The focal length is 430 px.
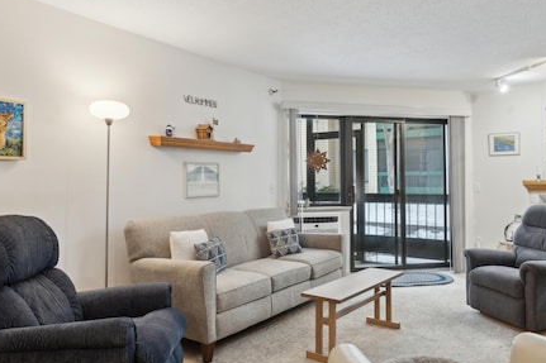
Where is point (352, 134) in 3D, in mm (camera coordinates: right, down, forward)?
(1060, -615, 5621)

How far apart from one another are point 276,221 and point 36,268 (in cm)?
255

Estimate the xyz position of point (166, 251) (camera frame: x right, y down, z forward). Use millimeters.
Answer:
(-842, 560, 3512)

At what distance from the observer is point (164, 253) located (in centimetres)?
349

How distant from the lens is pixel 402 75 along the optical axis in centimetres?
496

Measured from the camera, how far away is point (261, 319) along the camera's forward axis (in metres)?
3.41

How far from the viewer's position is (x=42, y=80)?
10.5ft

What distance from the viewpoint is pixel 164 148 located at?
4.02 metres

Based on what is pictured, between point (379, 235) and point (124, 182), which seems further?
point (379, 235)

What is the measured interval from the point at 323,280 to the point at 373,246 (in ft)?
5.93

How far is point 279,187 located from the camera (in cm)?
531

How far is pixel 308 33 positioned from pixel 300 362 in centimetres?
258

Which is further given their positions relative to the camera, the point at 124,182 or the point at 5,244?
the point at 124,182

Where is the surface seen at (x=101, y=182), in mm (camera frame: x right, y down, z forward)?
(-1344, 13, 3536)

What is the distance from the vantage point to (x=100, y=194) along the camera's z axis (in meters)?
3.52

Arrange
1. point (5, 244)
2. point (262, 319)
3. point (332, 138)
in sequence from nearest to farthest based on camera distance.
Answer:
point (5, 244) → point (262, 319) → point (332, 138)

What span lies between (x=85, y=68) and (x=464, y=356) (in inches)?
138

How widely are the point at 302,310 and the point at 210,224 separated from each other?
1195mm

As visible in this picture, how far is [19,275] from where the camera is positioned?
85.2 inches

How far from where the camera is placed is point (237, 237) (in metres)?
4.15

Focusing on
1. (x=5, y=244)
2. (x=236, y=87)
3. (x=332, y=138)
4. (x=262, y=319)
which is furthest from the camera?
(x=332, y=138)

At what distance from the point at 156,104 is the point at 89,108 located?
65 cm

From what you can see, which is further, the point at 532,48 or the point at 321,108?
the point at 321,108
